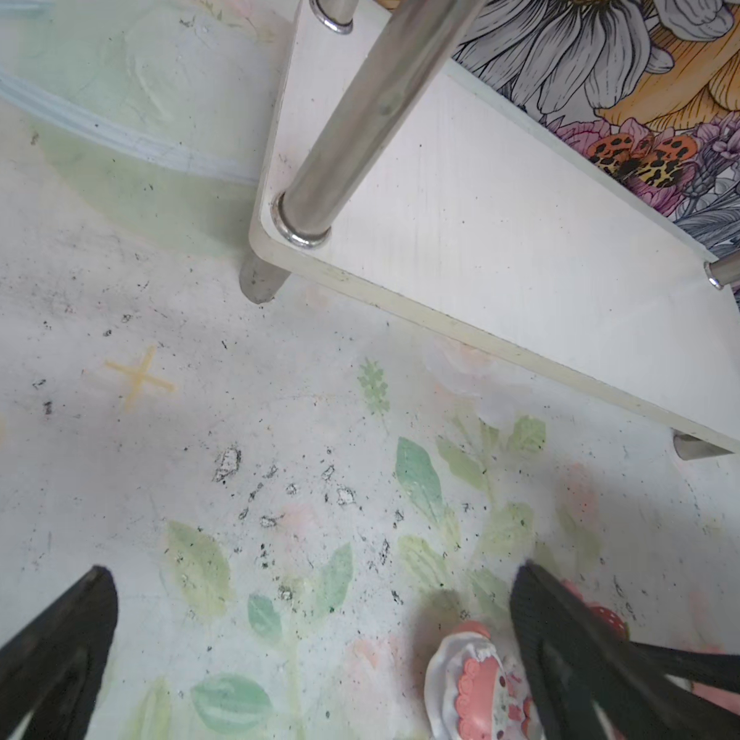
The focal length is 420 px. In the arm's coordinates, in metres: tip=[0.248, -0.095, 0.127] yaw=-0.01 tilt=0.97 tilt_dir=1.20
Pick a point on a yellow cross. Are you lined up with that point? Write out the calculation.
Yellow cross: pixel (137, 374)
Where the gripper would land if lowered straight down: (198, 575)
Offset right in the image ≈ -0.039 m
Offset up in the image ≈ 0.085 m
Image right, in the arm's axes = (cos(yaw), sin(yaw)) = (cos(-0.01), sin(-0.01)) = (1.000, -0.010)
Image up, in the arm's axes = (-sin(yaw), cos(yaw)) = (0.010, 1.000)
Move = offset right × image right + offset up × image up = -0.039 × (1.000, -0.010) + 0.085 × (0.010, 1.000) = (-0.038, 0.085) m
Target = tip + move = (0.248, -0.095) + (-0.038, 0.085) = (0.210, -0.010) m
Length of the move = √((-0.038)² + 0.085²) = 0.093 m
Lined up (within 0.02 m)? 0.093 ≥ 0.02, so no
